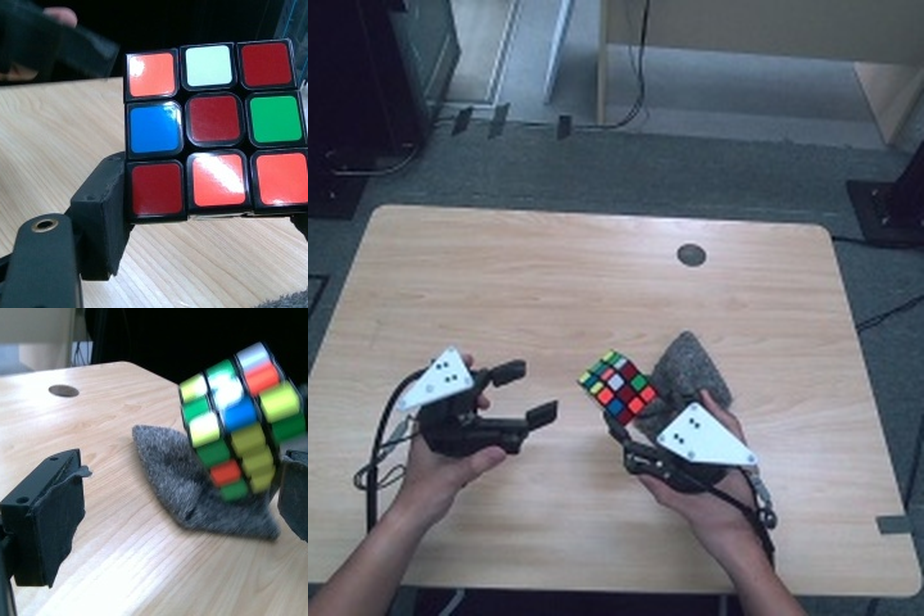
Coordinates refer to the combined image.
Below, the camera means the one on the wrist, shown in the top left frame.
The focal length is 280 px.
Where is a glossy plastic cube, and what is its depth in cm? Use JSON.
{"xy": [215, 125], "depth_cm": 8.8}
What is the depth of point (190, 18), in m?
1.379
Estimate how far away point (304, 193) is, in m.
0.082
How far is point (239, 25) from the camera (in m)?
1.270
